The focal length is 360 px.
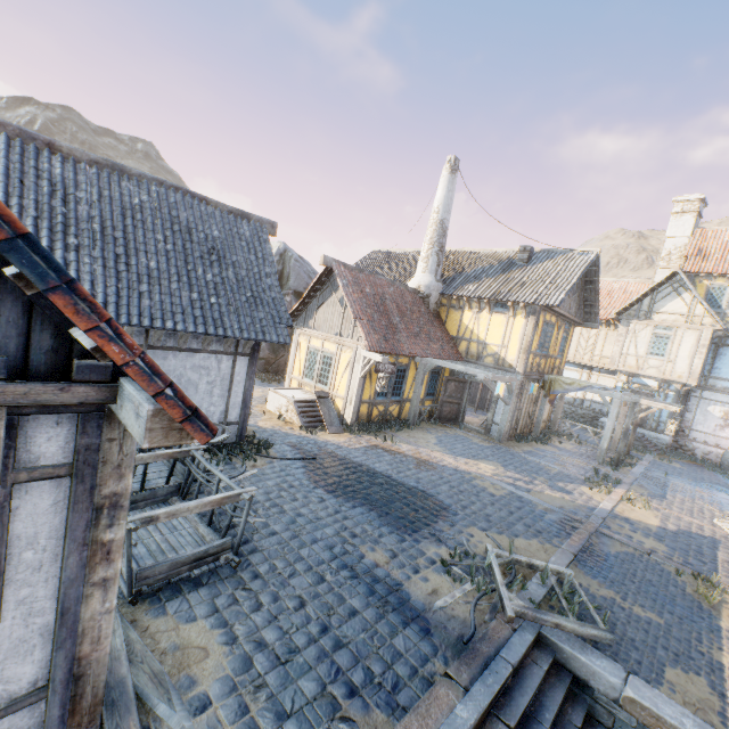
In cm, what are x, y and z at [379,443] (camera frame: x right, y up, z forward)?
(51, -263, 1210)

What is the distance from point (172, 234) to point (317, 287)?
651cm

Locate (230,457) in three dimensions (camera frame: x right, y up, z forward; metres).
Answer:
(-3.13, -2.17, 8.52)

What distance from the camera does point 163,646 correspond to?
3.93 meters

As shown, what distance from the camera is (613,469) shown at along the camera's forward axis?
1455 cm

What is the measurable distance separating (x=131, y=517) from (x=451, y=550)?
17.4 ft

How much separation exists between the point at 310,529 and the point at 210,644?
2634 mm

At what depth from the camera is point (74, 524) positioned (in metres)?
2.61

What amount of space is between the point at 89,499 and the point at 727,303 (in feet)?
87.7

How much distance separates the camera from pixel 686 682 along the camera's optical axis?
16.0ft

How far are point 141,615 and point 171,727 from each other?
1.37m

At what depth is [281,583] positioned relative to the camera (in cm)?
515

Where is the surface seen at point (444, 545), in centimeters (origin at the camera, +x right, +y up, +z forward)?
(153, -343, 693)

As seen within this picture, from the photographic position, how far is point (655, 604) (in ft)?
21.2

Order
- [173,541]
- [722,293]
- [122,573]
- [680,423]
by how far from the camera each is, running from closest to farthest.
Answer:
[122,573], [173,541], [722,293], [680,423]

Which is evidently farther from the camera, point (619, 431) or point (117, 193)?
point (619, 431)

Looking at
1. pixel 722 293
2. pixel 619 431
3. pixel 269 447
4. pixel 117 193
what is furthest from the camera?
pixel 722 293

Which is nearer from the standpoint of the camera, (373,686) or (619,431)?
(373,686)

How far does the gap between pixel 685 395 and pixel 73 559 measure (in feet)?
87.2

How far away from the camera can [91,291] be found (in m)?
6.24

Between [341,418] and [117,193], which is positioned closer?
[117,193]

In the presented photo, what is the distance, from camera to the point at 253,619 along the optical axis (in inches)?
177

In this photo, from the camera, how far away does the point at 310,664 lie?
405 cm
